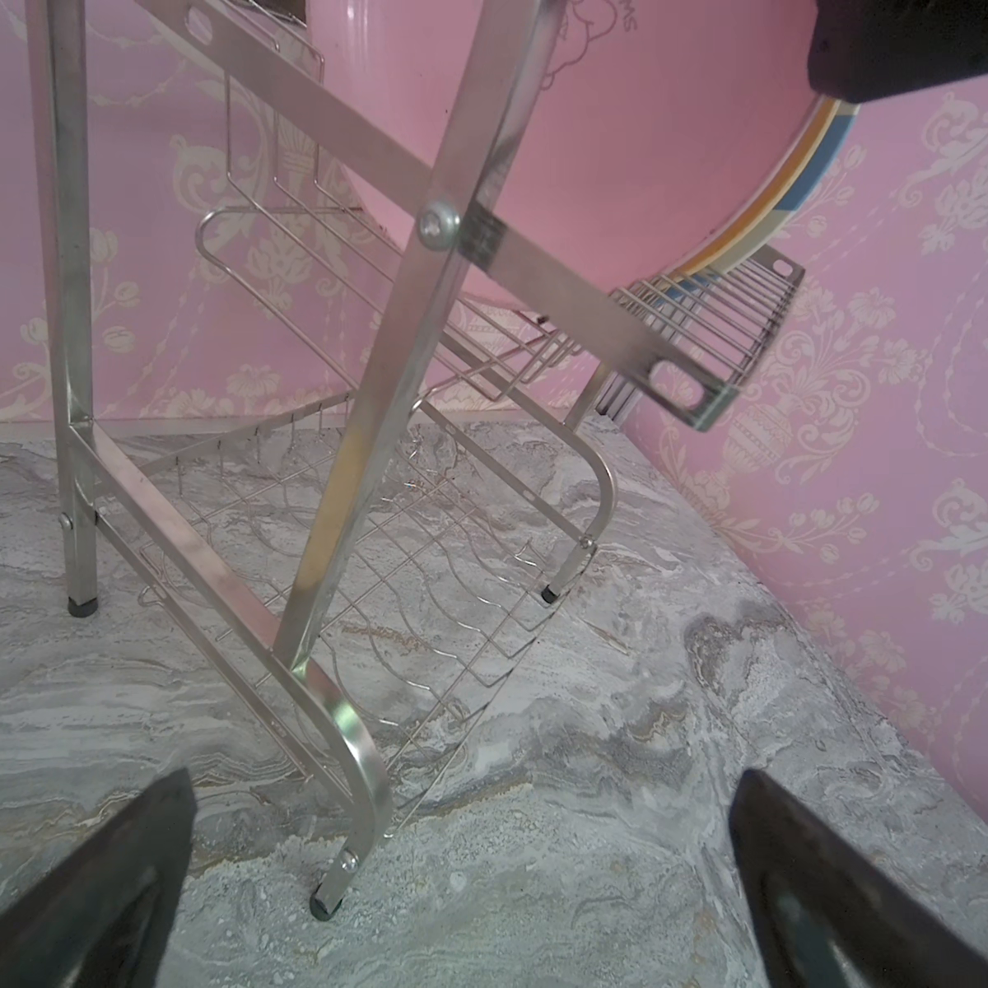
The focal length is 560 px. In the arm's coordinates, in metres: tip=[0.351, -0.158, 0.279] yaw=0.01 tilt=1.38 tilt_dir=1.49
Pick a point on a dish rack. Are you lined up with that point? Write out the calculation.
Dish rack: pixel (438, 230)
Going straight down, the gripper lands: below the image
Gap right in the image ≈ -0.028 m
Gap up in the image ≈ 0.088 m
Image right, in the arm's axes = (cos(yaw), sin(yaw)) = (cos(0.01), sin(0.01)) = (1.000, 0.010)
Image up, in the arm's axes = (-sin(yaw), cos(yaw)) = (-0.010, 1.000)
Move = gap right × image right + gap up × image up = -0.028 × (1.000, 0.010) + 0.088 × (-0.010, 1.000) = (-0.029, 0.088) m
Goal = tip + move = (0.351, -0.158) + (-0.029, 0.088) = (0.322, -0.070) m
Length of the move = √((-0.029)² + 0.088²) = 0.093 m
Lined up (within 0.02 m)? 0.093 ≥ 0.02, so no
